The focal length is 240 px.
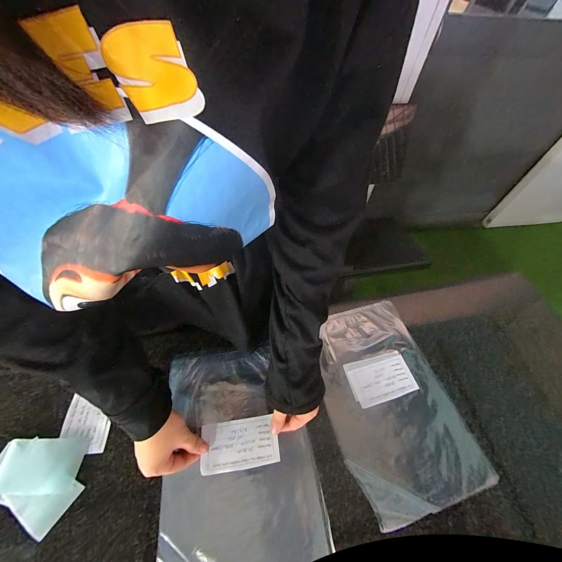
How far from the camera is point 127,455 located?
13.25 inches

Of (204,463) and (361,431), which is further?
(361,431)

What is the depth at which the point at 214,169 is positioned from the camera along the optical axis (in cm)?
11.3

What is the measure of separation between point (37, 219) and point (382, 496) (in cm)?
45.2

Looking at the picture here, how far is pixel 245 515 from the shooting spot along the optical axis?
1.058 ft

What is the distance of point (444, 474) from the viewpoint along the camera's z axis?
34.0 cm

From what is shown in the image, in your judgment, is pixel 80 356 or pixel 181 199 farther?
pixel 80 356

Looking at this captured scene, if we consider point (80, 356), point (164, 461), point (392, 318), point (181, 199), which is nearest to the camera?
point (181, 199)

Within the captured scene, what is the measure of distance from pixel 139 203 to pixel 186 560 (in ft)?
1.314

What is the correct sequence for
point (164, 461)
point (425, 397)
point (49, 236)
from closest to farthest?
point (49, 236) < point (164, 461) < point (425, 397)

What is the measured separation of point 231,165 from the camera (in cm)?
11.5

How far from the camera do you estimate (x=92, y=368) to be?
240mm

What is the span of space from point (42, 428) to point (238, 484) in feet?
0.959

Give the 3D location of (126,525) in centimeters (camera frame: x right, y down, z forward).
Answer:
(-18.8, 29.9, 29.8)

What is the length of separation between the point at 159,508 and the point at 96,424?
14.7 cm

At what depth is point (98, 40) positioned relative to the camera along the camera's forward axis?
92 mm

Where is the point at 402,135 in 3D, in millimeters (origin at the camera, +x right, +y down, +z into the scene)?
(535, -644, 1077)

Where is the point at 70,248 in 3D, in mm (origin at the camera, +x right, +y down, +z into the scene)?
(-127, -20, 147)

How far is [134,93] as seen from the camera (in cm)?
10.1

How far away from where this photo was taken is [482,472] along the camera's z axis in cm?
34.2

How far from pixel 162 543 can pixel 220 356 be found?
223 mm

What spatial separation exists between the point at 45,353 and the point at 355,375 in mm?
398
